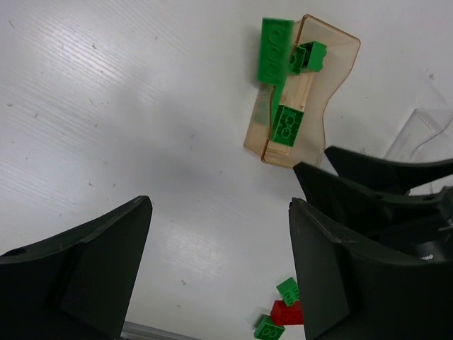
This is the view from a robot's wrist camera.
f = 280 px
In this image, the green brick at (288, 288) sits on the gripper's right.
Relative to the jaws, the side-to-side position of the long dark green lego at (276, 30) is 0.055 meters to the right.
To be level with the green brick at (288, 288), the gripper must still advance 0.058 meters.
